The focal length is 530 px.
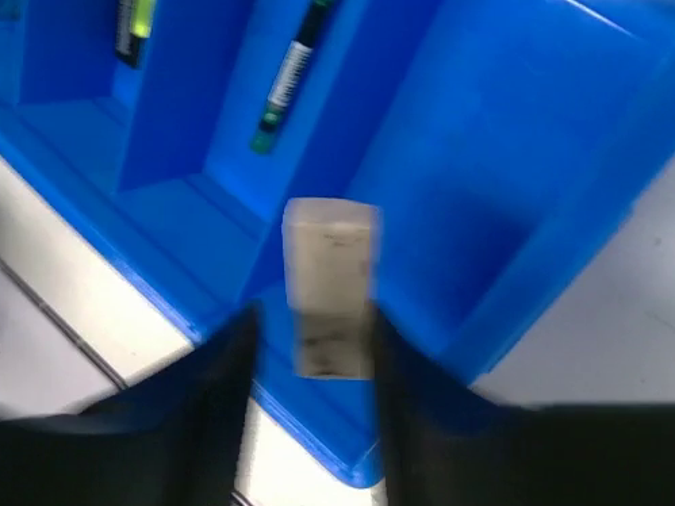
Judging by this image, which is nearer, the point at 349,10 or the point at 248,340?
the point at 248,340

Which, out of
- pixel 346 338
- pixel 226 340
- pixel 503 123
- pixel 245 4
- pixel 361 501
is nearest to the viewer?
pixel 226 340

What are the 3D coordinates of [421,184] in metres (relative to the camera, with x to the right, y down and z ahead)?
(0.036, -0.029, 0.229)

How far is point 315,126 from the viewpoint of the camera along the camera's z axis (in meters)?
0.184

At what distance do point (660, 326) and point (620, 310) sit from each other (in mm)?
15

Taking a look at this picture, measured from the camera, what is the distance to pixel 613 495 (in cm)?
3.0

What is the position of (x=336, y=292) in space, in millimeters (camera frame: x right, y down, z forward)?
(0, 10, 133)

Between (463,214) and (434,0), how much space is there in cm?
8.4

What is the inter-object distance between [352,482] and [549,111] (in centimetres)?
15.3

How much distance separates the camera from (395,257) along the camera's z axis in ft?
0.813

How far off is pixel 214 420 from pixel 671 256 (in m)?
0.174

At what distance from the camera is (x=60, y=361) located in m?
0.477

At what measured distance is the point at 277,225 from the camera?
0.213 metres

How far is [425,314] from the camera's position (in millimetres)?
249

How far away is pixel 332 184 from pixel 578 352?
0.410 ft

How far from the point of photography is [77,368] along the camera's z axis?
1.518 ft

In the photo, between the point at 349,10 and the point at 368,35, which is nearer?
the point at 368,35

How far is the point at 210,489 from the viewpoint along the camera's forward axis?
92 millimetres

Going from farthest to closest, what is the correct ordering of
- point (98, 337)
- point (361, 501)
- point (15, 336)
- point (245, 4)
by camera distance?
point (15, 336), point (98, 337), point (361, 501), point (245, 4)

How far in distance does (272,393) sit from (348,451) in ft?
0.118

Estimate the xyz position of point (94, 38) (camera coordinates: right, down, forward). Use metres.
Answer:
(-0.132, -0.116, 0.285)

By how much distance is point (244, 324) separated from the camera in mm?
124

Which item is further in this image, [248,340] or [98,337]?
[98,337]
